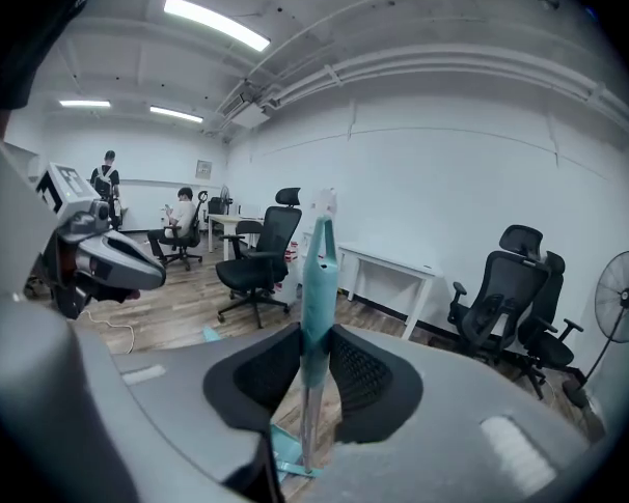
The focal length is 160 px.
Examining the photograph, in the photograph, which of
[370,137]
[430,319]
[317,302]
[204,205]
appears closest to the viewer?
[317,302]

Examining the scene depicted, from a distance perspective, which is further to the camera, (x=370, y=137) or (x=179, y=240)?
(x=179, y=240)

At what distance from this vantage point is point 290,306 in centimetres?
157.4

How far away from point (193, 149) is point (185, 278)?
4006mm

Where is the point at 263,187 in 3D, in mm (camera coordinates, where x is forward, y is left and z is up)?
(2874, 1015, 1271)

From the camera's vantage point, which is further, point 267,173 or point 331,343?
point 267,173

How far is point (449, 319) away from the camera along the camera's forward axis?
95.6 centimetres

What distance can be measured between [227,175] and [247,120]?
6.556 ft

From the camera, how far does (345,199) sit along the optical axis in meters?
1.820

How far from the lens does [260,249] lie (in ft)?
4.921

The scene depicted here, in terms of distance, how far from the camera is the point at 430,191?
123.5 centimetres

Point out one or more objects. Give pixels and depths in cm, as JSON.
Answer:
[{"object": "broom", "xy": [319, 268], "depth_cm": 9.0}]

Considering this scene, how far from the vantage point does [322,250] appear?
92 mm

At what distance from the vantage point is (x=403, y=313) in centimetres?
149.9

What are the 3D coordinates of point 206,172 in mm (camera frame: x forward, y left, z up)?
(3764, 3184, 2313)

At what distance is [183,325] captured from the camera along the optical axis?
98.0cm

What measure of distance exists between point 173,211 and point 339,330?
2558 mm

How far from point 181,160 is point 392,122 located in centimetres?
498.6
